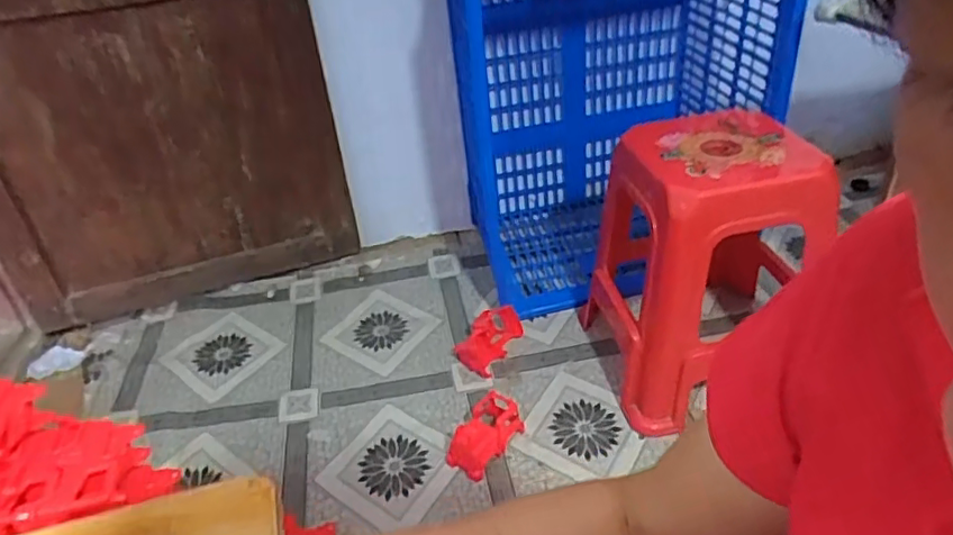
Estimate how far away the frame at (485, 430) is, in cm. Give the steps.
Edge pixels: (512, 398), (453, 467)
Actual size ~ 16.9 cm
Size in the image = sqrt((512 - 453)**2 + (467 - 398)**2) = 91 px
Focal length ~ 640 px
Depth = focal length * actual size / size in the image = 640 * 16.9 / 91 = 118.9 cm
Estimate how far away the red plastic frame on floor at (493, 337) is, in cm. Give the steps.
Edge pixels: (513, 307), (467, 368)
Actual size ~ 16.9 cm
Size in the image = sqrt((513 - 467)**2 + (368 - 307)**2) = 76 px
Depth = focal length * actual size / size in the image = 640 * 16.9 / 76 = 142.3 cm
